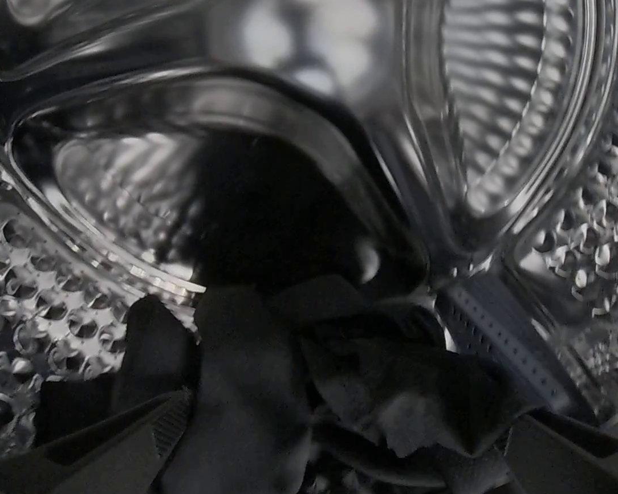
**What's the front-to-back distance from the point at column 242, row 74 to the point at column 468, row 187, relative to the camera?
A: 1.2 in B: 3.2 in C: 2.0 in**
B: 3.2 in

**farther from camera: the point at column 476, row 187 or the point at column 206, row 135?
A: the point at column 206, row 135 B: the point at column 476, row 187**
B: the point at column 476, row 187

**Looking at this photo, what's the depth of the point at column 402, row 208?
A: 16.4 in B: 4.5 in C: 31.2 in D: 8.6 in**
D: 8.6 in

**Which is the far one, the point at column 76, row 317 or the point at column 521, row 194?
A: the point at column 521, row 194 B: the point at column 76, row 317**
A: the point at column 521, row 194

